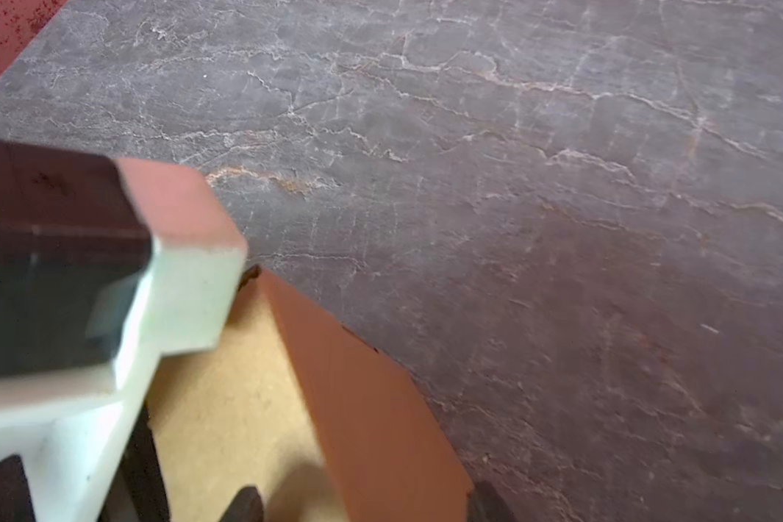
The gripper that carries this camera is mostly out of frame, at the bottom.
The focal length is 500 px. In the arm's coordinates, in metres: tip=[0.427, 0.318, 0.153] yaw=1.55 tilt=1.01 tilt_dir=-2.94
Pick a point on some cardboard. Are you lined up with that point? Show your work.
Cardboard: pixel (295, 414)
Spot straight below the gripper: (353, 517)
Gap right in the picture ≈ -0.009 m
Gap up in the picture ≈ 0.018 m
Picture right, in the arm's axes = (cos(yaw), sin(yaw)) = (cos(1.55), sin(1.55)) = (0.021, 1.000)
Picture up, in the arm's axes = (-sin(yaw), cos(yaw)) = (-1.000, 0.021)
Move = gap right · picture right + gap up · picture up = -0.009 · (0.021, 1.000) + 0.018 · (-1.000, 0.021) = (-0.018, -0.009) m
New position = tip + move = (0.427, 0.318) + (-0.018, -0.009) = (0.409, 0.309) m
Length of the move = √((-0.018)² + (-0.009)²) = 0.02012 m
Lined up (within 0.02 m)? 0.02012 ≥ 0.02, so no
